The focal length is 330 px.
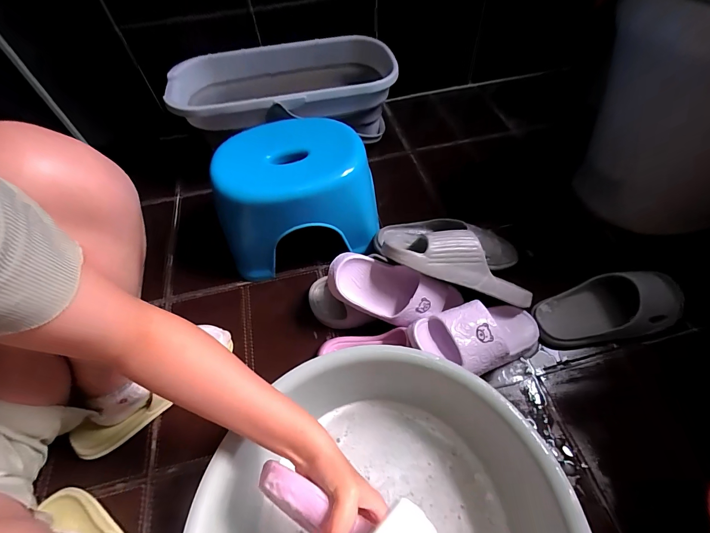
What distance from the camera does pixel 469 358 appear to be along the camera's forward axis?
0.466 meters

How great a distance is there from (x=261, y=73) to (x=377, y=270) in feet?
2.213

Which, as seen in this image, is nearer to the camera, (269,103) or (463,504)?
(463,504)

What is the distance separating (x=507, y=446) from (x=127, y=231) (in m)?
0.509

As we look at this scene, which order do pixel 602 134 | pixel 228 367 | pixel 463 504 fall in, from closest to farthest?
pixel 228 367
pixel 463 504
pixel 602 134

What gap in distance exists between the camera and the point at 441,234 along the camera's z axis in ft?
1.757

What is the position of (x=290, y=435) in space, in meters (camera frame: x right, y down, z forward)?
(-0.061, 0.161, 0.317)

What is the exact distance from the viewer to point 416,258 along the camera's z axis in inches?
19.68

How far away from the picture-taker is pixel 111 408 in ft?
1.573

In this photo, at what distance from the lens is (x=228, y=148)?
1.944 feet

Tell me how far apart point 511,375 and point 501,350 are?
92 millimetres

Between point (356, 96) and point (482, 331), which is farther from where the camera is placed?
point (356, 96)

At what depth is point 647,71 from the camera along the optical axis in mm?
589

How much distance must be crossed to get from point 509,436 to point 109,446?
57.8cm

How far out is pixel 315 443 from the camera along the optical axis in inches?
12.35

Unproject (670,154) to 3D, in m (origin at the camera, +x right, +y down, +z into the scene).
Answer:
(0.634, -0.225, 0.666)

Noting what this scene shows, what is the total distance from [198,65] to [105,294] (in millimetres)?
787

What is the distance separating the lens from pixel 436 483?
1.464 feet

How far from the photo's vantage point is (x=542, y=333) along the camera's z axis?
57.3cm

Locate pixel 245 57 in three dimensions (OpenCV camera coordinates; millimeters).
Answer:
(-291, -556, 882)

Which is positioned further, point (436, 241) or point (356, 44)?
point (356, 44)

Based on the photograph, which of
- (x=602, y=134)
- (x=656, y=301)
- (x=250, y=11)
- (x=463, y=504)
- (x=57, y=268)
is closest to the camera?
(x=57, y=268)

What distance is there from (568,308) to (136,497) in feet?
2.444
